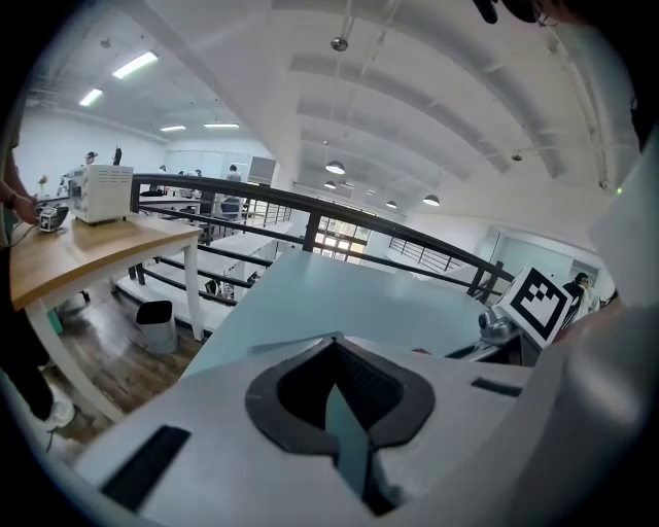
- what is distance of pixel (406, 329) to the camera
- 0.329 m
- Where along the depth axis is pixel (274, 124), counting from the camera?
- 2.627 m
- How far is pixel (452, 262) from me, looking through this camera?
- 4.333 m
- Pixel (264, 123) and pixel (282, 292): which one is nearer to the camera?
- Pixel (282, 292)
